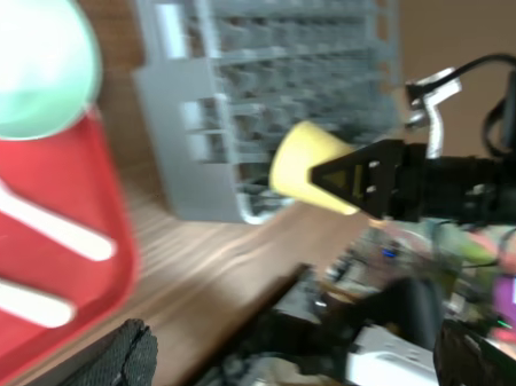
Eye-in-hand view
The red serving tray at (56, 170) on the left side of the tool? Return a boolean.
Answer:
True
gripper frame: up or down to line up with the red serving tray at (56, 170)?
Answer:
Down.
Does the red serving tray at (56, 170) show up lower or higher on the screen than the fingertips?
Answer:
Higher.
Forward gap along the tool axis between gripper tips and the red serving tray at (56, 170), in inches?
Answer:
8.5 in.
